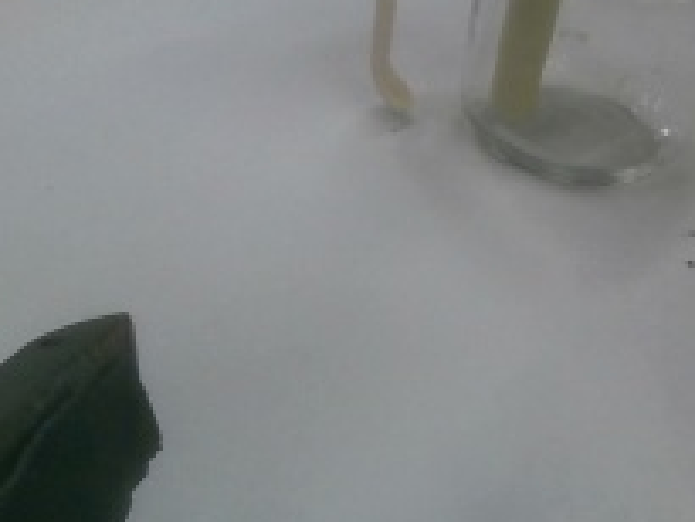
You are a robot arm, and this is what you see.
the spot at pixel (x=188, y=11) z-depth ... 34 centimetres.
distance camera to the spot at pixel (x=378, y=194) ... 24 centimetres.
the spot at pixel (x=378, y=194)–the spot at pixel (x=269, y=272) distance ... 5 centimetres.
Distance (the spot at pixel (x=255, y=201), the spot at pixel (x=378, y=205)) ... 4 centimetres.
camera range to the spot at pixel (x=557, y=462) ... 16 centimetres.
